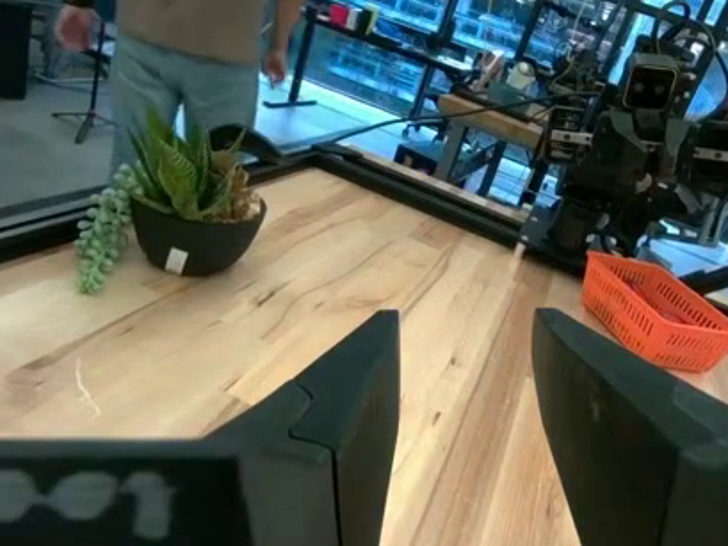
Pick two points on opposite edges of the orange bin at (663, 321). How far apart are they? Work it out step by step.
True size ≈ 15.9 cm
Edges: (587, 264), (717, 361)
Size in pixels = √((717 - 587)² + (361 - 264)²) = 162 px
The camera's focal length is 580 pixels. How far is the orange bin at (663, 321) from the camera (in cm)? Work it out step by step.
Distance from the camera = focal length · true size / size in pixels = 580 · 15.9 / 162 = 56.9 cm
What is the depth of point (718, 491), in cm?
5.3
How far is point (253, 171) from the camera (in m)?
0.674
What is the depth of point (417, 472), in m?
0.336
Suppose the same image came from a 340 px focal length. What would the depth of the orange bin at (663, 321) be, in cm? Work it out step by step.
Distance from the camera = focal length · true size / size in pixels = 340 · 15.9 / 162 = 33.4 cm
